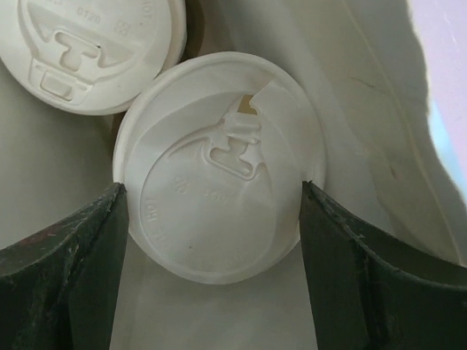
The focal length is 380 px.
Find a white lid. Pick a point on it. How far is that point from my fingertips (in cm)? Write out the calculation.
Where the fingertips would meet: at (216, 193), depth ≈ 14.9 cm
White lid: at (220, 151), depth ≈ 15.0 cm
Forward = object depth - fingertip depth = 15.0 - 14.9 = 0.1 cm
Right of the fingertips ≈ 0.1 cm
Down from the fingertips ≈ -1.6 cm
Total distance = √(forward² + right² + down²) = √(0.1² + 0.1² + (-1.6)²) = 1.6 cm
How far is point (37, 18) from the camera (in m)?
0.16
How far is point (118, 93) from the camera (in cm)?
16.9
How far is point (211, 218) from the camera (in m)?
0.15
